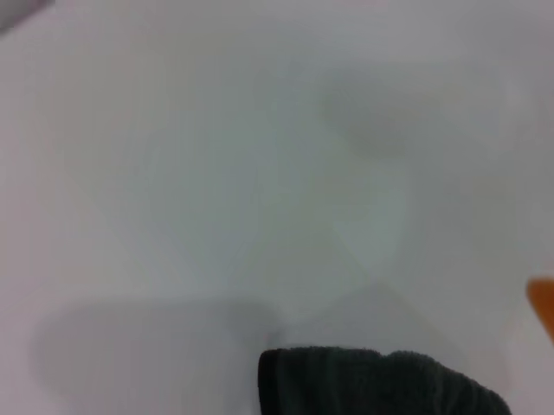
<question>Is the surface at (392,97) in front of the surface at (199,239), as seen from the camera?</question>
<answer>no</answer>
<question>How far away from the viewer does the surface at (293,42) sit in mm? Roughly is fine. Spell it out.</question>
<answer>three hundred ten millimetres</answer>
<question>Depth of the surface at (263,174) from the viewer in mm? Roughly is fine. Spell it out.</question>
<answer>two hundred seventy-three millimetres</answer>
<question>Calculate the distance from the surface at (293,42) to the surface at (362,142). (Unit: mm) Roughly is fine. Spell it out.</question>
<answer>seventy-five millimetres</answer>
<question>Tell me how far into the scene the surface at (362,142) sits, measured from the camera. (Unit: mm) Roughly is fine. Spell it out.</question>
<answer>two hundred eighty-seven millimetres</answer>
